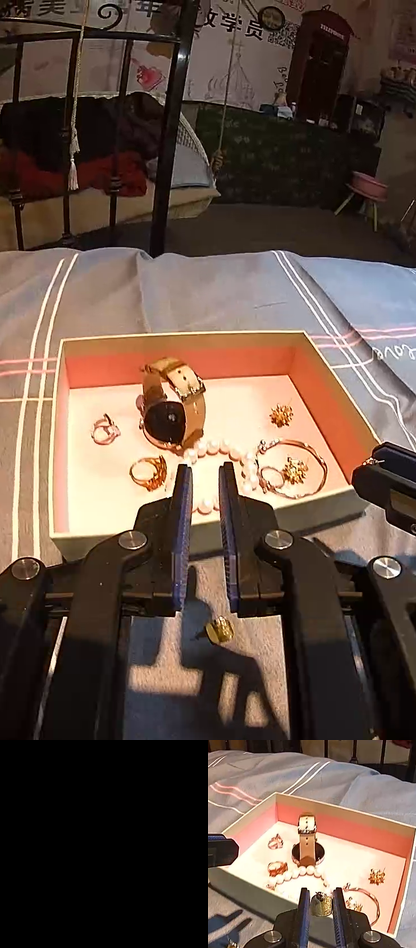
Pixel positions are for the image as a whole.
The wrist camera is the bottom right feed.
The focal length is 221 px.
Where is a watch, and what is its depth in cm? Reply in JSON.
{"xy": [307, 839], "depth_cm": 23.2}
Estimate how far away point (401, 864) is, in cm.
25.9
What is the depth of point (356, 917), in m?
0.094
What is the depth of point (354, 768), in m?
0.461
